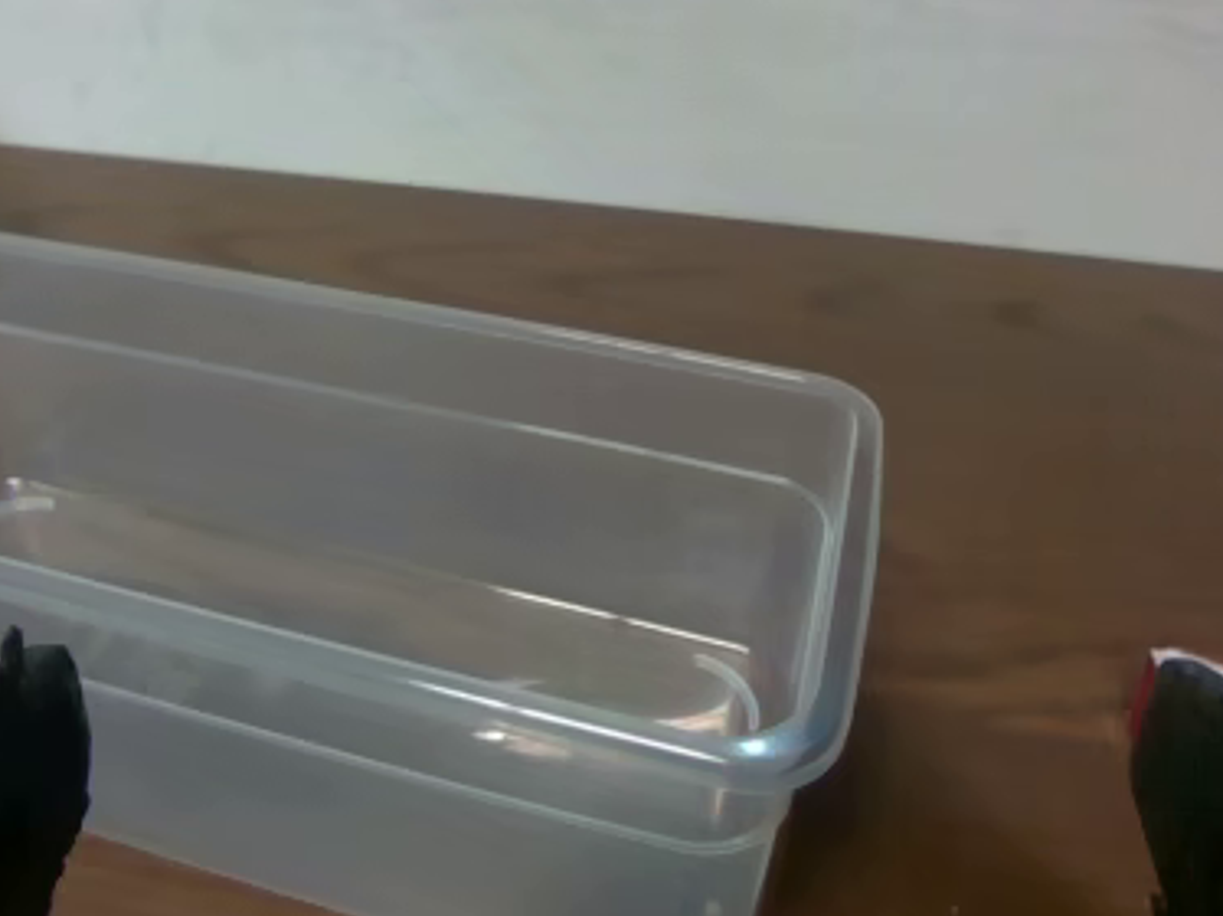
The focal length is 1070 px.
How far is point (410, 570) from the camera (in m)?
0.354
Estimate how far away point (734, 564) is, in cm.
31.7
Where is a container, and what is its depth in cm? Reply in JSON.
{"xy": [439, 554], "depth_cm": 34.7}
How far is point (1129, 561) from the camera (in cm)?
37.5
